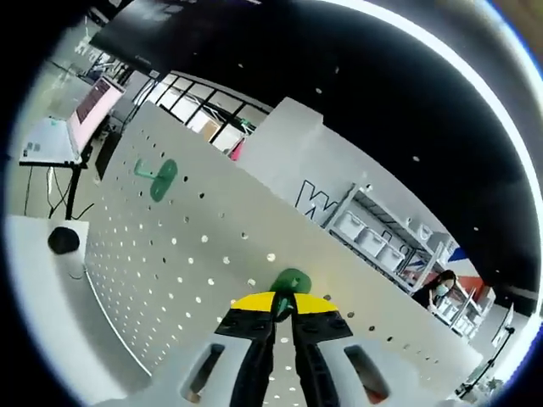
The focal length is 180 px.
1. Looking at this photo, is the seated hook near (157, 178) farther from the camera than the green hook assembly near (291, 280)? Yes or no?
Yes.
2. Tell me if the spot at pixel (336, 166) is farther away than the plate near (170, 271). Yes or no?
Yes.
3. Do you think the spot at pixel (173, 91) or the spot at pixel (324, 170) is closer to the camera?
The spot at pixel (324, 170).
